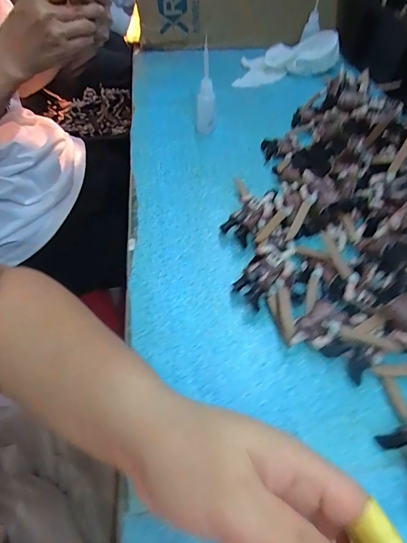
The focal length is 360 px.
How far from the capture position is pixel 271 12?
1.991 ft

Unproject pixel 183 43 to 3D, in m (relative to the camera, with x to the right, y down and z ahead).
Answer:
(-0.036, -0.411, 0.646)

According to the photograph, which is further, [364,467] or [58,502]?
[58,502]

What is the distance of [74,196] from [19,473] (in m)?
0.440

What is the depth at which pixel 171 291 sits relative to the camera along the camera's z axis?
0.334 meters

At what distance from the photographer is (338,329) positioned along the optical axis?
0.912 ft

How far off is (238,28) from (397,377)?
61.5 centimetres

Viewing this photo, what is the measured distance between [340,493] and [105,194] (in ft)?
1.961

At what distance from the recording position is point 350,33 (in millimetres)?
583

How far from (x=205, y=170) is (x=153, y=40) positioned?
0.356 m

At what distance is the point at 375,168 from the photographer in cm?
37.1

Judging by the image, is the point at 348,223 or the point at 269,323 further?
the point at 348,223

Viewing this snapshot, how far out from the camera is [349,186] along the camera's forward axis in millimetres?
367

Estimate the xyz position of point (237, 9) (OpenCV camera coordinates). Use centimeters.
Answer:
(5.7, -43.7, 59.7)

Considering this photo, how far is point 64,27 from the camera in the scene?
39.8 centimetres

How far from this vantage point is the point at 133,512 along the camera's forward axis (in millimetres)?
228

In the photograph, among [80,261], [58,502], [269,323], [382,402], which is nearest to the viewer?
[382,402]

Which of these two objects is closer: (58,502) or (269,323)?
(269,323)

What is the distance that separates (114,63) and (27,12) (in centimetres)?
73.3

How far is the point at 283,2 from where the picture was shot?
0.594m

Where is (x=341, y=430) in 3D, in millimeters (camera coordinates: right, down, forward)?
(98, 114, 256)

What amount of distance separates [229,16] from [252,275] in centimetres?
52.1

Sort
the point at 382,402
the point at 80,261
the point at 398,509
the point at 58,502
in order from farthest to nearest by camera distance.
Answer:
the point at 80,261, the point at 58,502, the point at 382,402, the point at 398,509
